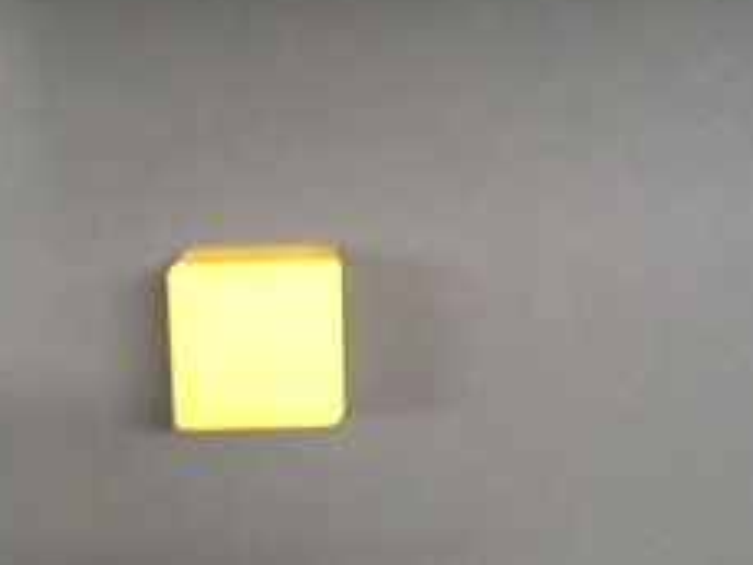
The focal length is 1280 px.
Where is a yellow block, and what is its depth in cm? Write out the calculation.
Location: (251, 307)
Edge pixels: (172, 338), (343, 338)
Size in the image = 343 - 172 = 171 px
Physical size: about 5.0 cm
Depth = focal length * physical size / size in the image = 1280 * 5.0 / 171 = 37.4 cm
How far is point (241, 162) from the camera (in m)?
0.416
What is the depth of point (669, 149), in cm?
41.6
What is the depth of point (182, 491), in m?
0.437
